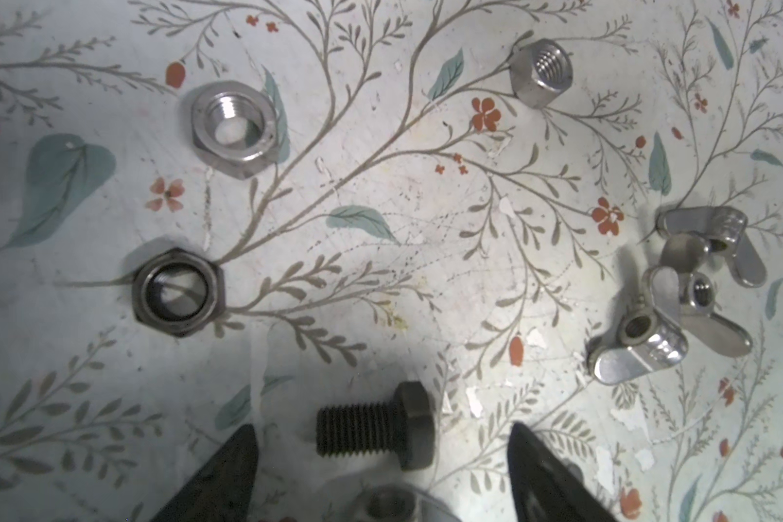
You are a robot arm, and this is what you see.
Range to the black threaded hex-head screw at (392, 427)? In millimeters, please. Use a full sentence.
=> Along the camera's viewing axis, the black threaded hex-head screw at (392, 427) is 96 millimetres out.
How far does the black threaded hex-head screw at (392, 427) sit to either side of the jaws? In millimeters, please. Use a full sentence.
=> Laterally, the black threaded hex-head screw at (392, 427) lies away from the gripper tips by 4 millimetres right.
